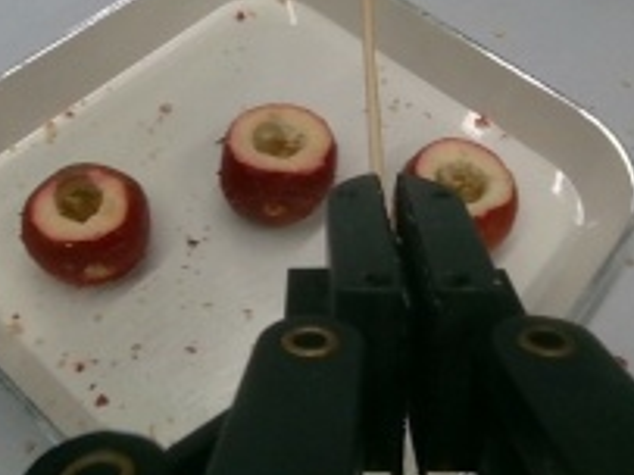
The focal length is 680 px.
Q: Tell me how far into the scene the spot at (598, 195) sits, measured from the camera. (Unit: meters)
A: 0.185 m
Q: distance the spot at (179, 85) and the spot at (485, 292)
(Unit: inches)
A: 5.8 in
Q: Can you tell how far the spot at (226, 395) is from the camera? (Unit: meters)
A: 0.154 m
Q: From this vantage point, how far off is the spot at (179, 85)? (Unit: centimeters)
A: 19.9 cm
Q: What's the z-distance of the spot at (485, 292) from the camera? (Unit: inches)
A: 2.9 in
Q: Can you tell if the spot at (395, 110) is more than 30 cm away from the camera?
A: No
